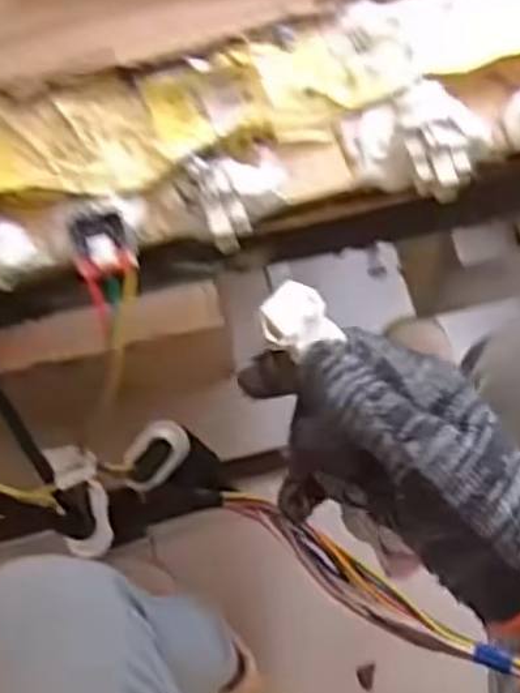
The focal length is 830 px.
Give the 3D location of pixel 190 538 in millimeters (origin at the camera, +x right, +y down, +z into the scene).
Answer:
(-91, 250, 1078)

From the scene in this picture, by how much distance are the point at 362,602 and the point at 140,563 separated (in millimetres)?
599

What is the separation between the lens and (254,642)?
1045mm

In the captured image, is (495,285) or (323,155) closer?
(323,155)

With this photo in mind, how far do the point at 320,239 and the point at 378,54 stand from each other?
81 mm

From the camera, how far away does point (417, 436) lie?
28.3cm

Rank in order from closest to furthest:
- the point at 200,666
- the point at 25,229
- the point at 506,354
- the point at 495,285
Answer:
the point at 25,229 → the point at 506,354 → the point at 495,285 → the point at 200,666

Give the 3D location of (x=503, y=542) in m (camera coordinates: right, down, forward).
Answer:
(0.083, 0.066, 0.273)

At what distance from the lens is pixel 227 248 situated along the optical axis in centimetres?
32.5

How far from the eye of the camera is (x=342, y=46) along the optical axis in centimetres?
35.4

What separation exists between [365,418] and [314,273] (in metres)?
0.67

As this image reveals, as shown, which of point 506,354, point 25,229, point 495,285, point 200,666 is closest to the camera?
point 25,229

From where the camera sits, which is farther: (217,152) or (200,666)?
(200,666)

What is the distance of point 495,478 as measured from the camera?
0.910ft

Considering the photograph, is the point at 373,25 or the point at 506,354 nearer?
the point at 373,25

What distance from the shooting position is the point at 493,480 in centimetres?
27.7

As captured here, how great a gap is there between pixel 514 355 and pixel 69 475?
24.0 cm

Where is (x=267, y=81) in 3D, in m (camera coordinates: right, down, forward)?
(0.004, -0.108, 0.352)

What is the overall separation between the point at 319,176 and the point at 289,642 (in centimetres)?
82.2

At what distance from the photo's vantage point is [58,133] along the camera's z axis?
1.150 ft

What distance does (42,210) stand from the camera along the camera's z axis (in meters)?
0.34

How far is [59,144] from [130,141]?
0.03 meters

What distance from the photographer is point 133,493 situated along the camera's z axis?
0.47m
